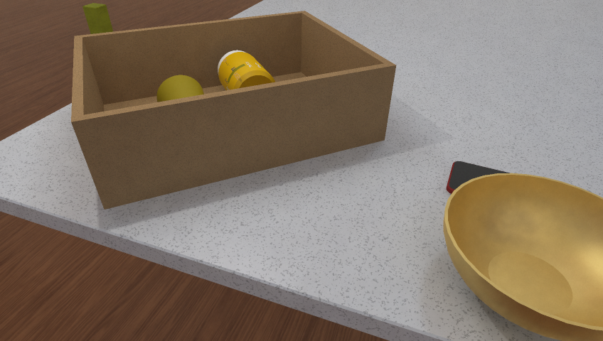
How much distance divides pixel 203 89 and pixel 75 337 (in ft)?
2.860

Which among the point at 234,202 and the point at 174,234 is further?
the point at 234,202

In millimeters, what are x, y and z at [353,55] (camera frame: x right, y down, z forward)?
(81, -177, 614)

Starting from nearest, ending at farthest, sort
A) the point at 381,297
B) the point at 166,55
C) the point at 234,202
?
the point at 381,297, the point at 234,202, the point at 166,55

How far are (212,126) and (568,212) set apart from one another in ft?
1.331

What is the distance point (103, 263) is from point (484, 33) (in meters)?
1.375

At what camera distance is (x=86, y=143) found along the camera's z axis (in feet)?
1.396

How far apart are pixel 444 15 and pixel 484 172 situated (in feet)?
2.676

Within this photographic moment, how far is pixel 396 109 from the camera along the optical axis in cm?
69.4

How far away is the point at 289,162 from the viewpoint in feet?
1.827

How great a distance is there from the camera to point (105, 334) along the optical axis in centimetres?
114.0

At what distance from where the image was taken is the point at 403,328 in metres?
0.358

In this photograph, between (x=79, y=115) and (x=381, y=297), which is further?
(x=79, y=115)

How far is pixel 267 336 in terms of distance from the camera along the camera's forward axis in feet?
3.746

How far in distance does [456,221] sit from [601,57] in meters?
0.788

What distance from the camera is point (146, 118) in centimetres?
43.8

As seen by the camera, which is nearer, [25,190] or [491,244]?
[491,244]

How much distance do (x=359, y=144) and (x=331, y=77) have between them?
12.8 centimetres

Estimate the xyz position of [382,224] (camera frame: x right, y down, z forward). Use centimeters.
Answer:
(9.4, 6.3, 46.1)

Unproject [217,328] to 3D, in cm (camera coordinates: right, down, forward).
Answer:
(-24.4, 46.2, 116.0)

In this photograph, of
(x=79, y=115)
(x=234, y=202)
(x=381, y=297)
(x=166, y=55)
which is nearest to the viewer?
(x=381, y=297)

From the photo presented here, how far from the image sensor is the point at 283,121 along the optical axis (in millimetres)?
515

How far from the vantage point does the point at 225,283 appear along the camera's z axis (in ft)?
1.378
